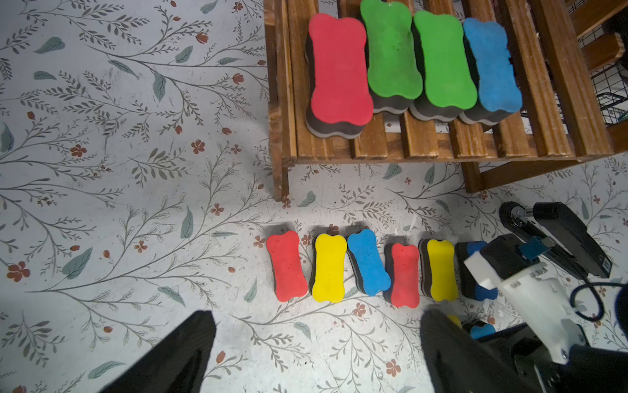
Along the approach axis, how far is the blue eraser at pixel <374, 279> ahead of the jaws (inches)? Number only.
5.1
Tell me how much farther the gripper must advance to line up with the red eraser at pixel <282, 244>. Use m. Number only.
0.139
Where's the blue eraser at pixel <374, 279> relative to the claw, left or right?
right
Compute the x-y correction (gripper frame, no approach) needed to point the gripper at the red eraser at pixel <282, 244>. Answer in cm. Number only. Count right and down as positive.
[-3.6, 7.1]
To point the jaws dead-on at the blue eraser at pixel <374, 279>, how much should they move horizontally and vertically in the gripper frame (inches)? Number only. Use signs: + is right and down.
[2.8, 4.4]
